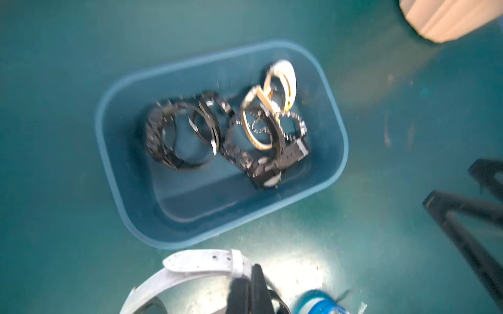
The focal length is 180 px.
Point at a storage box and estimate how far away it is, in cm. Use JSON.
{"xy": [331, 117], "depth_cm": 20.3}
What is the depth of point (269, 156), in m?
0.240
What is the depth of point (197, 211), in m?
0.221
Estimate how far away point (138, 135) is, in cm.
20.9
